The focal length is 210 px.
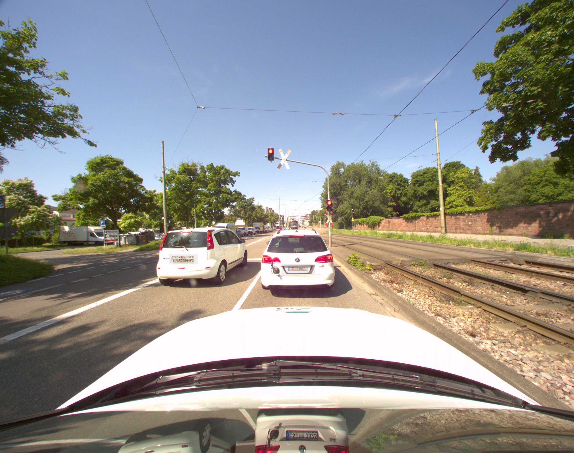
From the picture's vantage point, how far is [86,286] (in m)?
6.13

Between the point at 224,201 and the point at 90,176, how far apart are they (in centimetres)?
1541

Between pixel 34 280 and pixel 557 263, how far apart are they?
17.7 meters

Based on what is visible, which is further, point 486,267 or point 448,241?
point 448,241

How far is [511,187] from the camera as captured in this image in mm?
59210

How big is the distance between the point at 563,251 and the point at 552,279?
3.56 meters

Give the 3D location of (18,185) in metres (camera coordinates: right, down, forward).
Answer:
(-35.87, -5.23, 28.28)

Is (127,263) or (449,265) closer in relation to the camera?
(449,265)

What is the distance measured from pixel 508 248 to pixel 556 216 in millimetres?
6595

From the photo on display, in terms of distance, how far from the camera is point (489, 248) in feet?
31.2

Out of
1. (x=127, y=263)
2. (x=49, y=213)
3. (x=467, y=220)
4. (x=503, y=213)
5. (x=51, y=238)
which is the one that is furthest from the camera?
(x=51, y=238)

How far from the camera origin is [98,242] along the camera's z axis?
1343 inches

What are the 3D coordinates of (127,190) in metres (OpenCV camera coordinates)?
(-16.46, -3.43, 21.54)

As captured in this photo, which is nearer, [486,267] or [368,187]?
[486,267]

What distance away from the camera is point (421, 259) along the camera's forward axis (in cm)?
792

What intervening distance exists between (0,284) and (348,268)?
11.7m

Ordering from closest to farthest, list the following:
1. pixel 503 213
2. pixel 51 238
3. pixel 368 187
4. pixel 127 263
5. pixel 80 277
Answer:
1. pixel 80 277
2. pixel 127 263
3. pixel 503 213
4. pixel 51 238
5. pixel 368 187

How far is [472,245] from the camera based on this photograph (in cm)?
1052

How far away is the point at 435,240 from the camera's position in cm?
1326

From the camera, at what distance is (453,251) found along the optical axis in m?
9.56

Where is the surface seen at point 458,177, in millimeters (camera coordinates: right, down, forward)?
(55242, -15515, 70809)

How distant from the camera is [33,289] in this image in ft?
21.1

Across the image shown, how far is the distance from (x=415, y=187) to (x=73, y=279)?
295 ft
